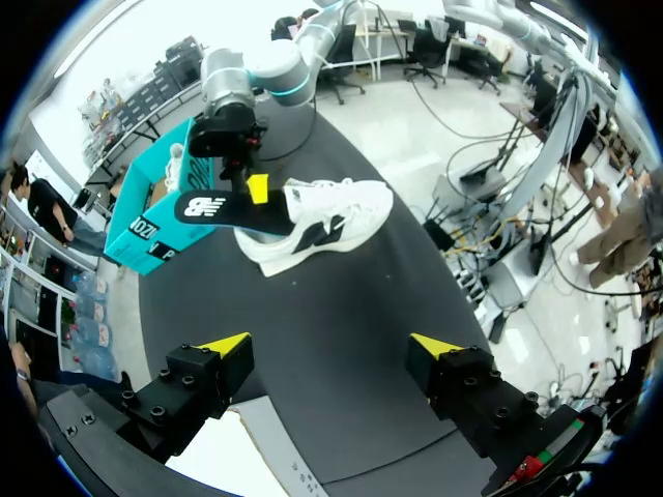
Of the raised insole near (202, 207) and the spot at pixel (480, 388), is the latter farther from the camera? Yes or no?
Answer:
no
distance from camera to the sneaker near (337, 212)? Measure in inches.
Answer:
Approximately 13.8 in.
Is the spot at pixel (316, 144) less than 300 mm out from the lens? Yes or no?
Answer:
no
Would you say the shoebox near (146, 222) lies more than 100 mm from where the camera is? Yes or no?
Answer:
yes
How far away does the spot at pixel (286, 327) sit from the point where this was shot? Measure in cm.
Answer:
35.7 cm from the camera.
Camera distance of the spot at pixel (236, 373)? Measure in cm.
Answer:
The camera is 8.5 cm from the spot at pixel (236, 373).
